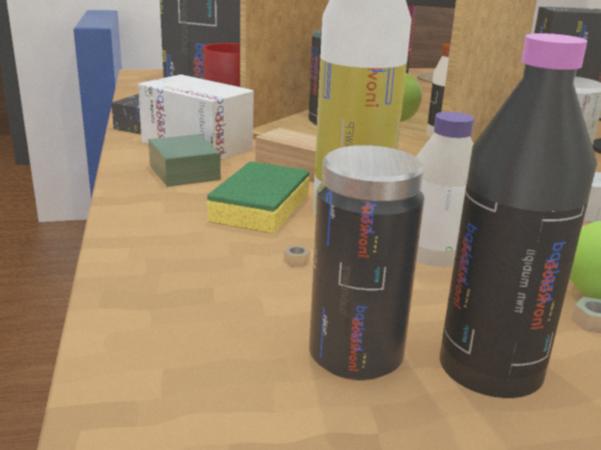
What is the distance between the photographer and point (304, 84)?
934mm

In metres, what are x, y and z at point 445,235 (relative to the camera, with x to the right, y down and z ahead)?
(0.119, 0.009, 0.531)

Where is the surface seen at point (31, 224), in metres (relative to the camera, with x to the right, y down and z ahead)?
(-1.031, -0.002, 2.481)

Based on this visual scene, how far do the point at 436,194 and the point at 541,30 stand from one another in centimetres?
57.2

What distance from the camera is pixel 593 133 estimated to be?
0.717 metres

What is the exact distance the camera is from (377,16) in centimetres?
52.5

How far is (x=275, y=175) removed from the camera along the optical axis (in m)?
0.645

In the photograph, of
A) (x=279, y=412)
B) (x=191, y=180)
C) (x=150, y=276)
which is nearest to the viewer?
(x=279, y=412)

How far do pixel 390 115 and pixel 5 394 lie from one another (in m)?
1.410

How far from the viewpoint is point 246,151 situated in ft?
2.621

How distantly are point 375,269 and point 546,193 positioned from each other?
0.099 m

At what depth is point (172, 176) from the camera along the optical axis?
0.679 m

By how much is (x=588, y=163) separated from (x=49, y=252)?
2.204m

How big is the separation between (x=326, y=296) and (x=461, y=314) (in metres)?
0.082

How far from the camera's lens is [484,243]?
1.187 ft

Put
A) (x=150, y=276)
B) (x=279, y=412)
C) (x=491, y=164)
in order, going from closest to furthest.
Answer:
(x=491, y=164)
(x=279, y=412)
(x=150, y=276)

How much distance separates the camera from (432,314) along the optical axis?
475 millimetres

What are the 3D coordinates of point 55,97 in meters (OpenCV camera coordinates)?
(-0.875, -0.458, 2.317)

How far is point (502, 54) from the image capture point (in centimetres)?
77.6

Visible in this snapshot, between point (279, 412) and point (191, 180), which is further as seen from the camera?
point (191, 180)

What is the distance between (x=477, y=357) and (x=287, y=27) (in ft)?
1.969

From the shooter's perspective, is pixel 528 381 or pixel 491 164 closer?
pixel 491 164
